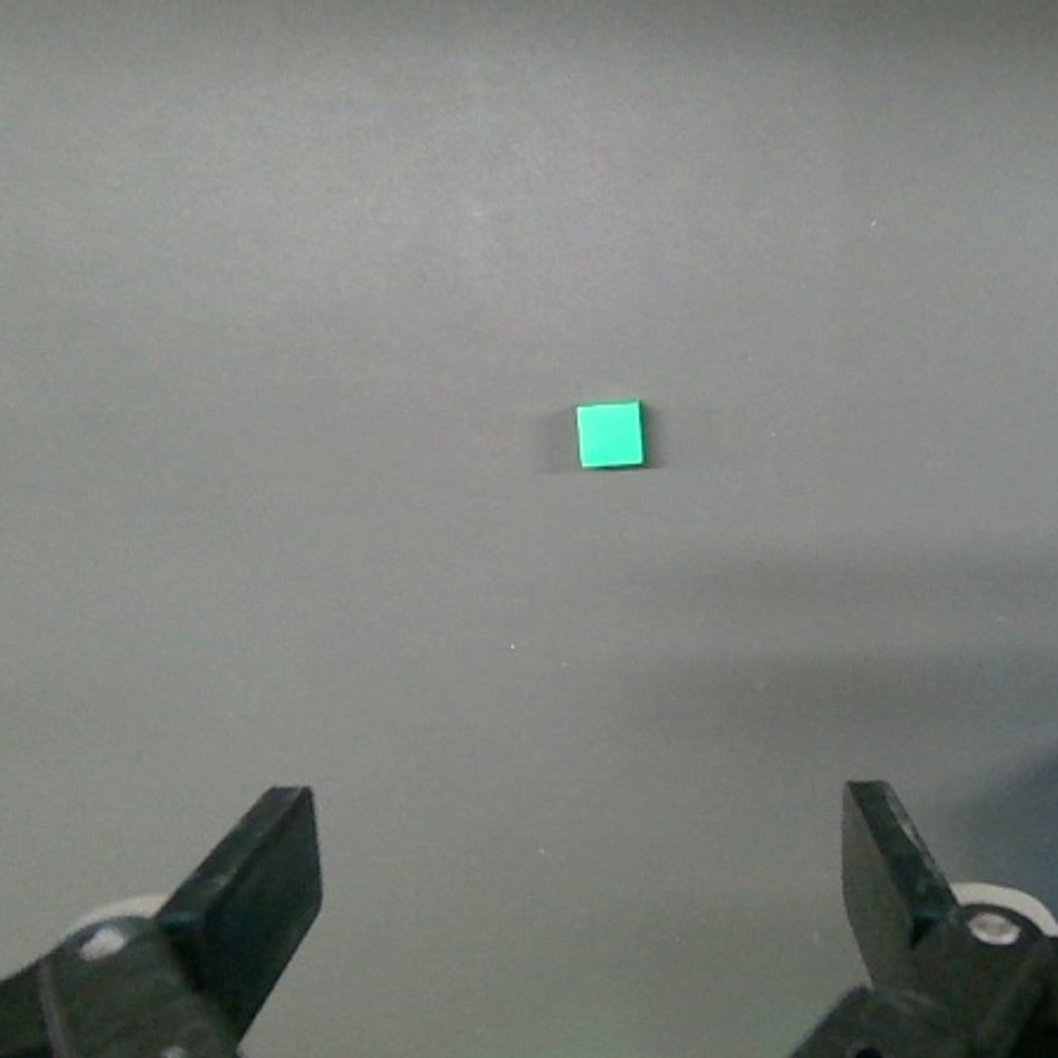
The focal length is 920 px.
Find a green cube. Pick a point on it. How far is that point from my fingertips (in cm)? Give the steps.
Where the fingertips would meet: at (584, 847), depth ≈ 16.4 cm
Green cube: at (611, 431), depth ≈ 53.8 cm
Ahead = object depth - fingertip depth = 53.8 - 16.4 = 37.4 cm
Right of the fingertips ≈ -0.7 cm
Down from the fingertips ≈ -10.2 cm
Straight-line distance = sqrt(ahead^2 + right^2 + down^2) = sqrt(37.4^2 + (-0.7)^2 + (-10.2)^2) = 38.8 cm
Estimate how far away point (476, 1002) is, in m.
0.631
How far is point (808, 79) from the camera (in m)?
0.530
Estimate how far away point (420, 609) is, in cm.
58.5
